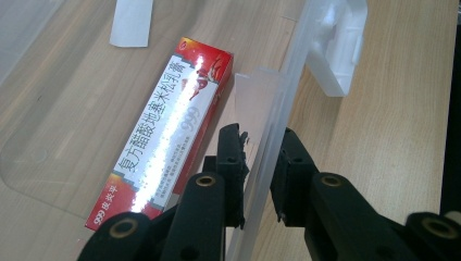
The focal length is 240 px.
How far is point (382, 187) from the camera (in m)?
0.173
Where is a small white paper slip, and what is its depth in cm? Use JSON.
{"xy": [133, 10], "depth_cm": 21.6}
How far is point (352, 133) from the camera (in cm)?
18.5
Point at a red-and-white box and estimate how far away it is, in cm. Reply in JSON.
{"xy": [149, 175], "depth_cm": 15.3}
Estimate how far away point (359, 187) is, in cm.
17.3
